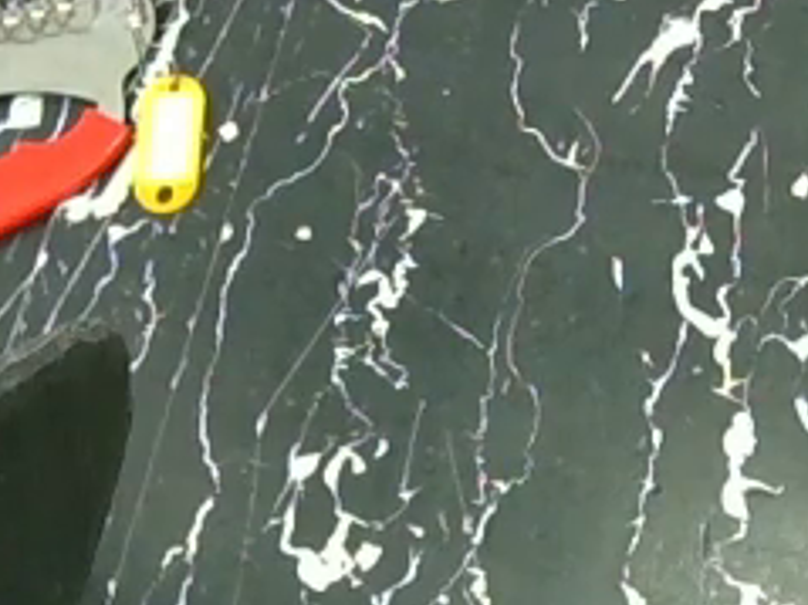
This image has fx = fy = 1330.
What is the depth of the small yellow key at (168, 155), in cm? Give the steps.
Actual span ≈ 4.7 cm
Endpoints: (165, 212), (173, 77)
Span in the image = √((173 - 165)² + (212 - 77)²) = 135 px
Distance = focal length · actual span / span in the image = 1330 · 4.7 / 135 = 46.3 cm
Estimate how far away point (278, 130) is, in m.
0.435
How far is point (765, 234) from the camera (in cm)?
38.6
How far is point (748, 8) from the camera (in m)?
0.416
